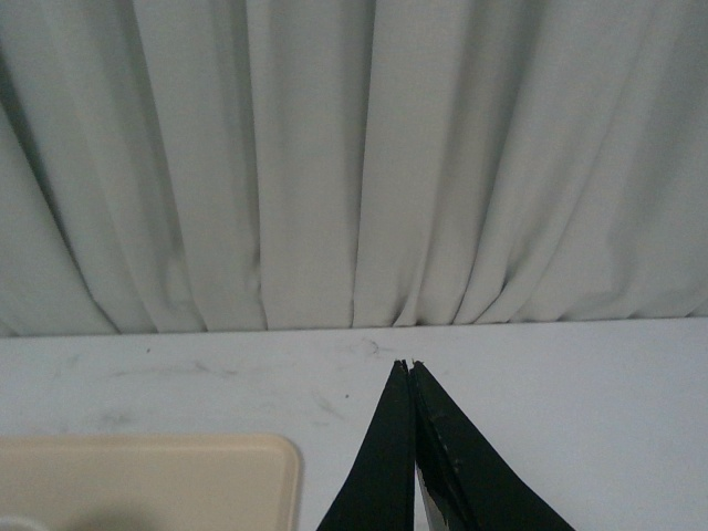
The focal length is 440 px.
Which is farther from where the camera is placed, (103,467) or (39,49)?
(103,467)

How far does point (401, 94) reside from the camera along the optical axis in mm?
355

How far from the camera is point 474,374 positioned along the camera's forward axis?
48.1cm

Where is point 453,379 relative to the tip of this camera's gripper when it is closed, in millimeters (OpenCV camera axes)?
(98, 95, 374)

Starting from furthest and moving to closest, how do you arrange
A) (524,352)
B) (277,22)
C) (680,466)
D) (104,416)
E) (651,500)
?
(524,352), (104,416), (680,466), (651,500), (277,22)

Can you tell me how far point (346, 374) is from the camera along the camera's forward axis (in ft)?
1.57

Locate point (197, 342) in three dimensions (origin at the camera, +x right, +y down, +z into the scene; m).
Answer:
(-0.187, 0.085, 0.524)

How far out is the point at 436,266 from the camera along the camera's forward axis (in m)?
0.48

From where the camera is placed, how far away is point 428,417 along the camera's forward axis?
7.8cm

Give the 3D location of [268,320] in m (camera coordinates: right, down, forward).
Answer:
(-0.102, 0.059, 0.523)

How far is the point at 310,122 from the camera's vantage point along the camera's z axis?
1.229 ft

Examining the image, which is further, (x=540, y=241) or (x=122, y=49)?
(x=540, y=241)

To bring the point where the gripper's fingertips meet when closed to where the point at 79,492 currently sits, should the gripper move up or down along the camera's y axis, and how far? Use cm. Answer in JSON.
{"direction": "down", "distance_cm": 15.9}

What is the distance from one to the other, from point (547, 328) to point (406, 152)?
31.4 centimetres

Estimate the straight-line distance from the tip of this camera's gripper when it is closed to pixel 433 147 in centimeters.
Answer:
31.2

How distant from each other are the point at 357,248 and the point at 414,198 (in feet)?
0.28

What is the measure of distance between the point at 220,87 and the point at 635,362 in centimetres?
51.7

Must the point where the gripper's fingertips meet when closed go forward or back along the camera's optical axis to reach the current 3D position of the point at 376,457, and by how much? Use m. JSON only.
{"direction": "back", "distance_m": 0.031}

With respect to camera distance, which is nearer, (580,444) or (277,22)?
(277,22)

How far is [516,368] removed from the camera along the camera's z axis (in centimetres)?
48.8

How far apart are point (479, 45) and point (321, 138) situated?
6.02 inches

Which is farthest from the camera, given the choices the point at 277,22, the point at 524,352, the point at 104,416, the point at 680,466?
the point at 524,352

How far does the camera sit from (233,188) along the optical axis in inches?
15.88

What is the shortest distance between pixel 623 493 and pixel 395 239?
294mm

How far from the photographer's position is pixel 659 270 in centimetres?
49.8

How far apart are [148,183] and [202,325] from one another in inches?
7.73

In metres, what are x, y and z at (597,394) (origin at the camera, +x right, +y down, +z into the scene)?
(0.254, 0.129, 0.457)
